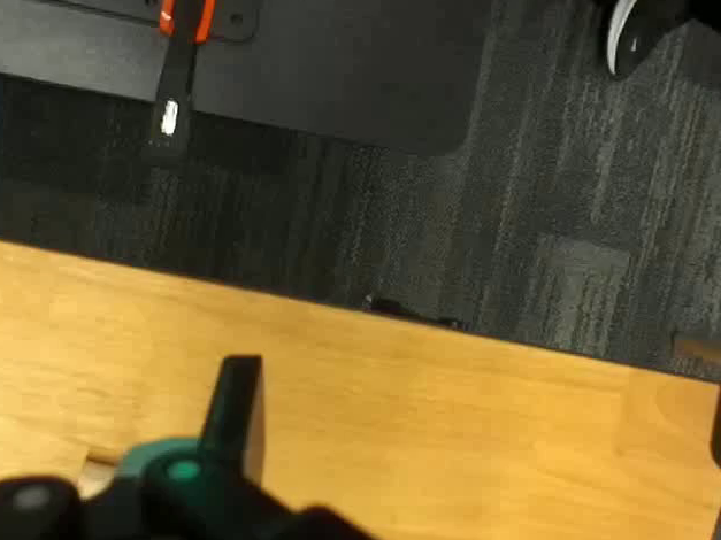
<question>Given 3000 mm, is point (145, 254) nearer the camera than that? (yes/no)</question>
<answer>Yes.</answer>
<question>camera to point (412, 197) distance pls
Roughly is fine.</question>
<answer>1284 mm.</answer>
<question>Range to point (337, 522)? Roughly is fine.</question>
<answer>95 mm.</answer>
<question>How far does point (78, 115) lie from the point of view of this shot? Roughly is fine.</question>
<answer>1169 mm.</answer>
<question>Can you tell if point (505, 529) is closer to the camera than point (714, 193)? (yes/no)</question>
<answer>Yes.</answer>
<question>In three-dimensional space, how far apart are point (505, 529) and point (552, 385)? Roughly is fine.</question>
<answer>107 mm.</answer>
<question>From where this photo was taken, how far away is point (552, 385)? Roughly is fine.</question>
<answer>576 mm.</answer>
